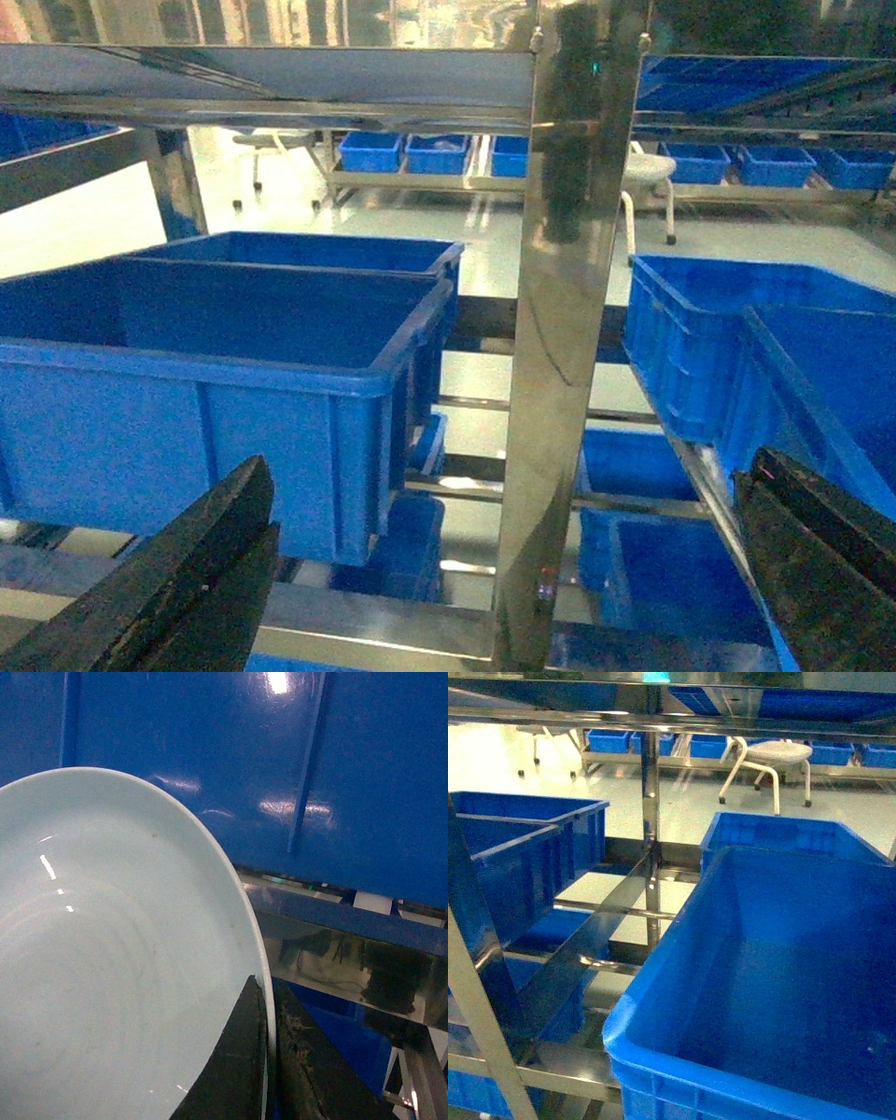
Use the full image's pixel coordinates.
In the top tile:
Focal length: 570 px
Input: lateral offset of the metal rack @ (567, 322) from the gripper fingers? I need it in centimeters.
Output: 4 centimeters right, approximately.
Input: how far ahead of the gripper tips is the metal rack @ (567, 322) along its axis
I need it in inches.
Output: Around 6 inches to go.
